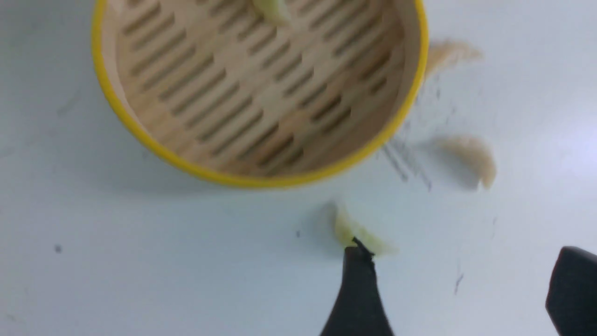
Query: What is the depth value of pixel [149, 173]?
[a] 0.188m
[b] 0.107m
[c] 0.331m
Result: c
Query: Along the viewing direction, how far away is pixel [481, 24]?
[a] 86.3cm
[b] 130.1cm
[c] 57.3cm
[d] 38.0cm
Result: d
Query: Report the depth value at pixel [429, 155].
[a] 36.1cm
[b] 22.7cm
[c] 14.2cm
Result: a
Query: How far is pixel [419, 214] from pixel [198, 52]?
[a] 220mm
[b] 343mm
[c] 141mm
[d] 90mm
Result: a
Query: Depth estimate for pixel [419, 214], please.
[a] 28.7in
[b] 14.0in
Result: b
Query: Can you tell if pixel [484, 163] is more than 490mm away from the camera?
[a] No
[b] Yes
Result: a
